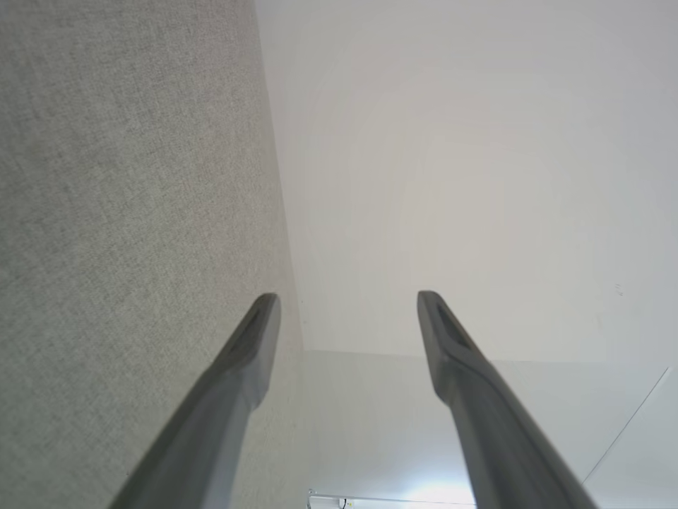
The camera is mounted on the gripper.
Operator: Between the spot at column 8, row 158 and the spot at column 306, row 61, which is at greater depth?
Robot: the spot at column 306, row 61
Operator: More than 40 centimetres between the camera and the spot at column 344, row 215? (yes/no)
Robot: yes
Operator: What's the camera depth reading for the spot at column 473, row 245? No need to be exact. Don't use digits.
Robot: sixty-five centimetres
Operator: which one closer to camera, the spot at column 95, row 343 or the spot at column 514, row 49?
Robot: the spot at column 95, row 343
